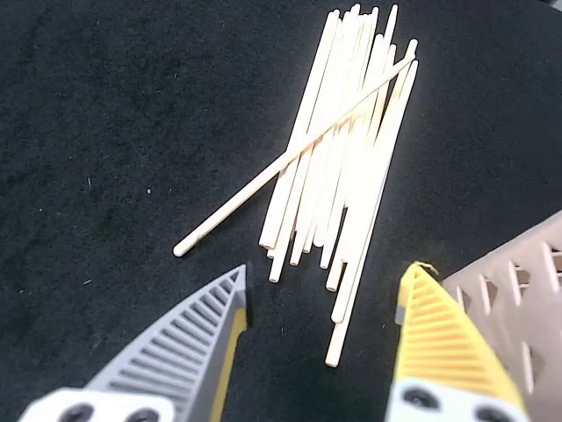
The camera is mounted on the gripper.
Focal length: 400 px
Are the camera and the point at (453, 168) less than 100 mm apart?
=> No.
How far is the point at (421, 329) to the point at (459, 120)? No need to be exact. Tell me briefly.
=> Approximately 205 mm.
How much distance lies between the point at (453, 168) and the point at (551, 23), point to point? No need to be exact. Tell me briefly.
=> Best guess: 226 mm.
